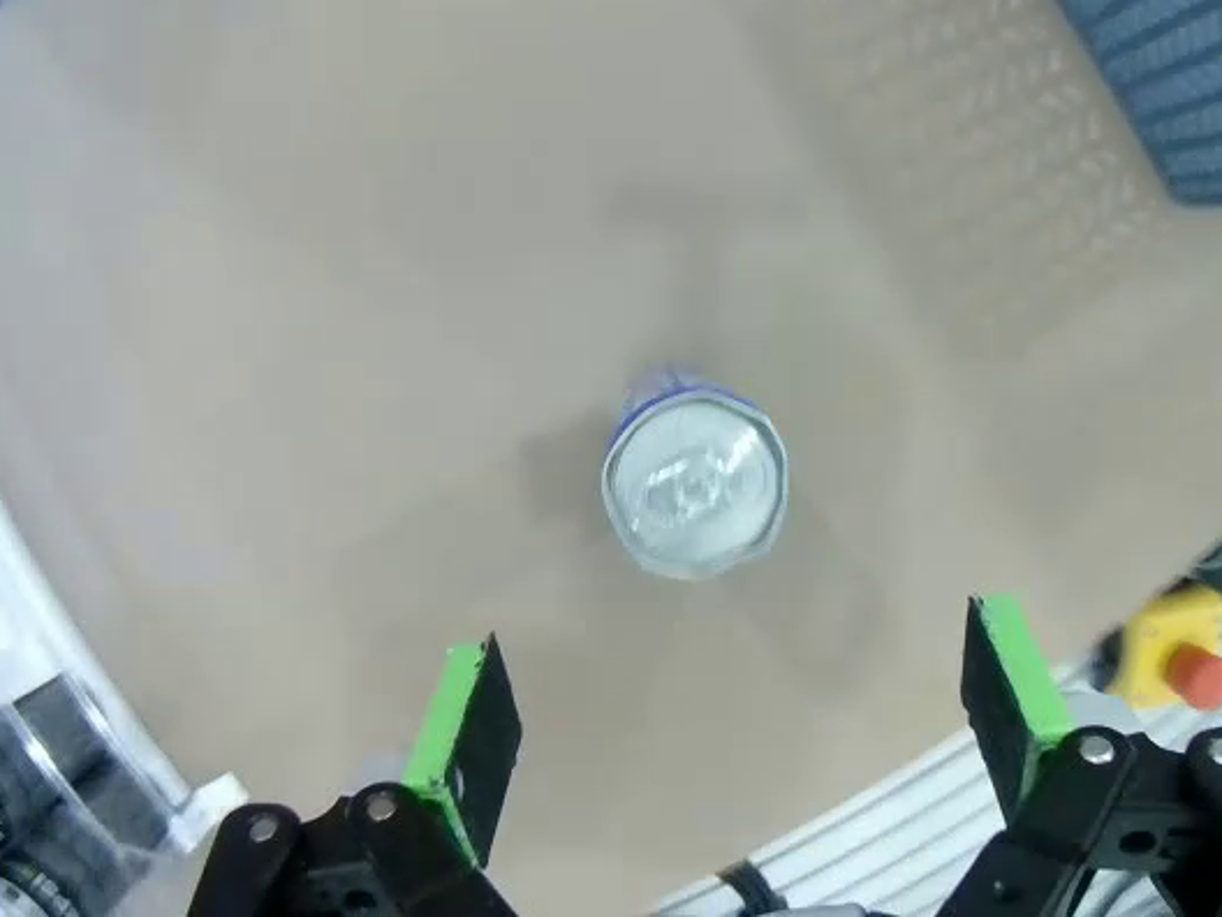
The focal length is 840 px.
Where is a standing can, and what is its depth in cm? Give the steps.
Pixel: (697, 485)
Edge pixels: (671, 578), (718, 389)
Span in pixels = √((718 − 671)² + (578 − 389)²) = 195 px
Physical span ≈ 5.4 cm
Depth = focal length × physical span / span in pixels = 840 × 5.4 / 195 = 23.3 cm
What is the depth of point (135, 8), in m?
0.32
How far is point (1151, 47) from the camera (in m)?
0.30
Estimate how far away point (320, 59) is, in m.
0.33
